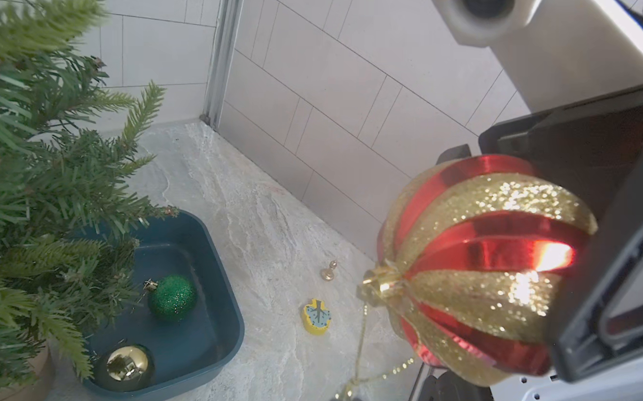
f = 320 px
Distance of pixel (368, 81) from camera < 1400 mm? yes
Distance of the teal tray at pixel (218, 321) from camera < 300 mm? no
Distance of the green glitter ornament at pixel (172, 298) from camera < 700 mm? yes
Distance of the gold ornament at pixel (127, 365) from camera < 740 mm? yes
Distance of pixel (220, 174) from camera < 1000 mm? yes
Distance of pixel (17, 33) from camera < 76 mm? no
